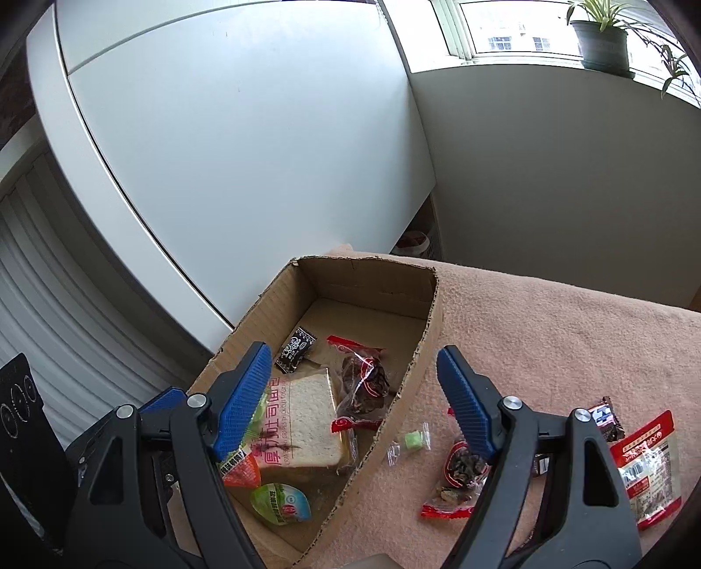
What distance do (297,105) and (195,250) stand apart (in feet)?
0.761

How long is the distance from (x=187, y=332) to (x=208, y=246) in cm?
9.4

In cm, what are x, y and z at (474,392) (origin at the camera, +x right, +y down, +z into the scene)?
(4.1, 3.9, 7.7)

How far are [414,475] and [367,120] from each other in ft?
1.653

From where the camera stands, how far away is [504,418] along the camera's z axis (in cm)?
6.5

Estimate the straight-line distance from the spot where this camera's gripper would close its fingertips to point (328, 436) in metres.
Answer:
0.084

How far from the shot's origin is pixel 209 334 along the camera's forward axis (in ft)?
0.865

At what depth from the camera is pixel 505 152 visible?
0.511 meters

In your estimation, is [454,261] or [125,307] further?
[454,261]

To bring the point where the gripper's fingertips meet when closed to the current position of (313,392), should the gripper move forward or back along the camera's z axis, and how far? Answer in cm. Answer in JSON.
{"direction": "forward", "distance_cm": 5.8}

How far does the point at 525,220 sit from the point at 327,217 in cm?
54.3

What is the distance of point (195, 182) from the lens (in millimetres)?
230

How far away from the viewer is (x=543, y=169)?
1.567ft

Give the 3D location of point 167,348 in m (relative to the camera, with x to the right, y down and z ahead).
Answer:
(-0.287, 0.113, 0.338)

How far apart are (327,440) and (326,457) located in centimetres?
1.3

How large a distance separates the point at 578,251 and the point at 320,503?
795mm

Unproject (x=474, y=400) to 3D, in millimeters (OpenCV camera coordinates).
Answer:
(39, 40, 73)

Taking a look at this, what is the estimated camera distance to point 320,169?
0.367 m

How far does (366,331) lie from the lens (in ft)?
0.860

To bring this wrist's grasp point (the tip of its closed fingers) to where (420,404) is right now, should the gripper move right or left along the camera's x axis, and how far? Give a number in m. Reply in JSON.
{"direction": "right", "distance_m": 0.054}

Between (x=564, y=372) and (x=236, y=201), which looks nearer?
(x=564, y=372)

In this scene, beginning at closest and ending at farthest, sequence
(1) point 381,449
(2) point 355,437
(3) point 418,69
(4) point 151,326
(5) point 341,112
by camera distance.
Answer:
(1) point 381,449
(2) point 355,437
(4) point 151,326
(5) point 341,112
(3) point 418,69

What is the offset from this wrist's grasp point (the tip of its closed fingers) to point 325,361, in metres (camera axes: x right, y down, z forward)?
(-0.026, 0.045, 0.120)

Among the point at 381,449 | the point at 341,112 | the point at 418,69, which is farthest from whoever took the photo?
the point at 418,69

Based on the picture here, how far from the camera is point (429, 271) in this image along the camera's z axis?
0.208 m

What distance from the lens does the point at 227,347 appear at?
231 millimetres
